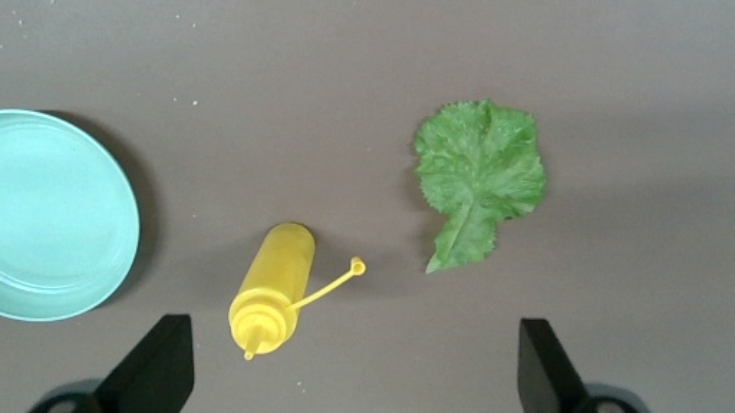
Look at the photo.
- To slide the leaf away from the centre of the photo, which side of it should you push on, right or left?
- left
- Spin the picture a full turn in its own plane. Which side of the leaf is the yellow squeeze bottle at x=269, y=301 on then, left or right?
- left
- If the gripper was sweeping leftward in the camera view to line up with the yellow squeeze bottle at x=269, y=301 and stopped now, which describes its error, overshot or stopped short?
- stopped short
